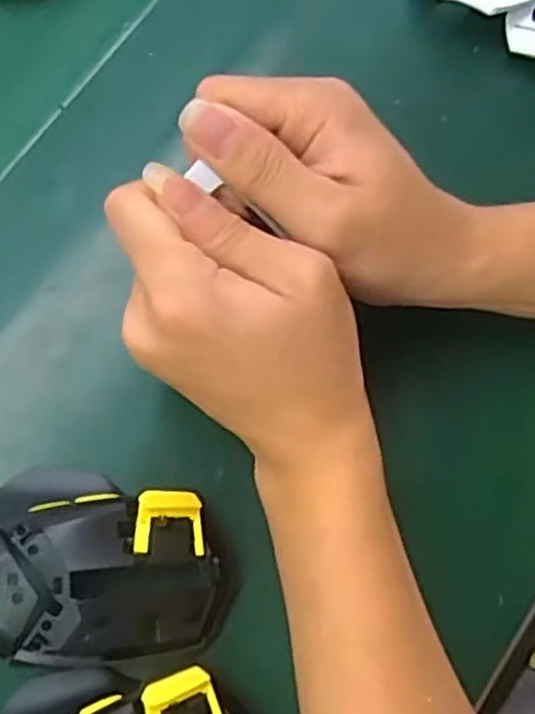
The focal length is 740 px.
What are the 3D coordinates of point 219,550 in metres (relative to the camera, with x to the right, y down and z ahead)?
(-0.023, 0.080, 0.312)

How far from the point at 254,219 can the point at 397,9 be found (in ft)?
0.622

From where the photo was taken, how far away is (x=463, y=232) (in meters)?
0.283

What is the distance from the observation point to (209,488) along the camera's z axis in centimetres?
32.3

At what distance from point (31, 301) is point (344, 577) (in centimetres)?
17.9

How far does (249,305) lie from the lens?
0.800 feet

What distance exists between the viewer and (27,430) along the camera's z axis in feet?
1.041

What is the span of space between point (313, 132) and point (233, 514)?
0.160 meters

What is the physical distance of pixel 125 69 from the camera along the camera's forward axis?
0.367m

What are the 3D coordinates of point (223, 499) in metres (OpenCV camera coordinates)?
(-0.022, 0.060, 0.322)

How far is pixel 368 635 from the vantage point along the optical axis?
258 millimetres

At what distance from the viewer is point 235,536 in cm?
31.7

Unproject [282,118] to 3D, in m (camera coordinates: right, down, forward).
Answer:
(0.003, -0.083, 0.257)

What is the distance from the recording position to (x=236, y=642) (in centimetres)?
30.5

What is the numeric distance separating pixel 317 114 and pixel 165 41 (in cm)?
15.1

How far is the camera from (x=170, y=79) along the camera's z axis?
36.5cm
